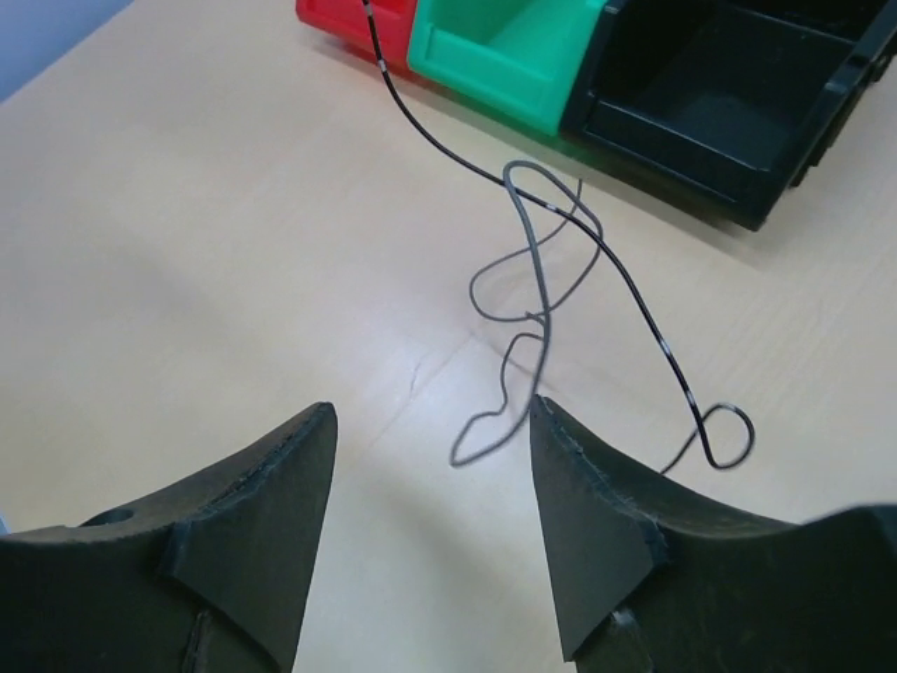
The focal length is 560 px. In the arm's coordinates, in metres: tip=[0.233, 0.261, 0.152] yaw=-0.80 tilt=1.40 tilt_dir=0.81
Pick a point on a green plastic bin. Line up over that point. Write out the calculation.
Green plastic bin: pixel (527, 66)
Where the gripper would land: (497, 516)
Gap right in the image ≈ 0.037 m
Gap up in the image ≈ 0.237 m
Image right, in the arm's axes = (cos(yaw), sin(yaw)) = (cos(-0.80), sin(-0.80)) = (0.697, -0.717)
Image up, in the arm's axes = (-sin(yaw), cos(yaw)) = (0.717, 0.697)
Move = gap right × image right + gap up × image up = 0.037 × (0.697, -0.717) + 0.237 × (0.717, 0.697) = (0.196, 0.139) m
Target = tip + move = (0.233, 0.261) + (0.196, 0.139) = (0.429, 0.400) m
Length of the move = √(0.196² + 0.139²) = 0.240 m
Already lined up (within 0.02 m)? 0.240 ≥ 0.02, so no
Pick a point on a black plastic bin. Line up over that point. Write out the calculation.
Black plastic bin: pixel (718, 97)
Where the gripper would land: (497, 516)
Gap right in the image ≈ 0.148 m
Gap up in the image ≈ 0.236 m
Image right, in the arm's axes = (cos(yaw), sin(yaw)) = (cos(-0.80), sin(-0.80)) = (0.697, -0.717)
Image up, in the arm's axes = (-sin(yaw), cos(yaw)) = (0.717, 0.697)
Move = gap right × image right + gap up × image up = 0.148 × (0.697, -0.717) + 0.236 × (0.717, 0.697) = (0.272, 0.058) m
Target = tip + move = (0.233, 0.261) + (0.272, 0.058) = (0.505, 0.319) m
Length of the move = √(0.272² + 0.058²) = 0.278 m
Already lined up (within 0.02 m)? 0.278 ≥ 0.02, so no
